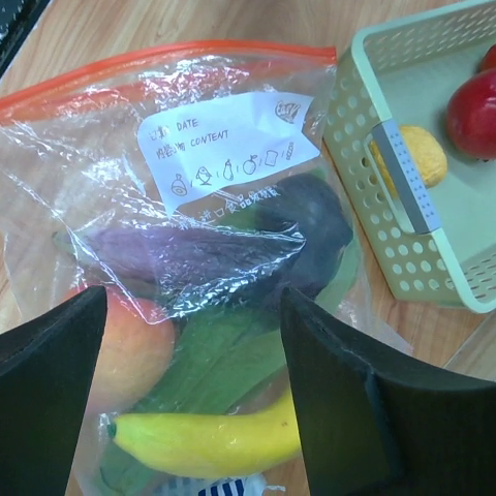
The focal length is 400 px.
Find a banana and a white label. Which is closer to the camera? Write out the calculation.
Banana: at (183, 444), depth ≈ 20.6 cm
White label: at (204, 147), depth ≈ 22.9 cm
Comparison: 20.6 < 22.9
Closer: banana
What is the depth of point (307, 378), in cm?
10.7
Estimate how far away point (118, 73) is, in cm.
23.3
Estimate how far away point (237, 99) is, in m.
0.231
